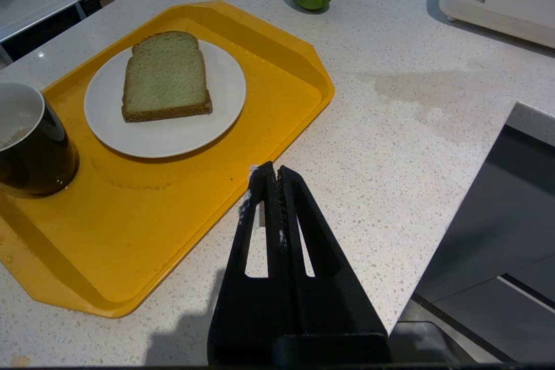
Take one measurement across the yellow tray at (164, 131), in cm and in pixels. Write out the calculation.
Physical size ≈ 42.9 cm
Opposite edges: (6, 267), (283, 31)
Size in pixels = √((283 − 6)² + (267 − 31)²) = 364 px
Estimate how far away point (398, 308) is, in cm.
31.2
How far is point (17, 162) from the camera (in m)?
0.307
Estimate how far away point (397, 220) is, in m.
0.356
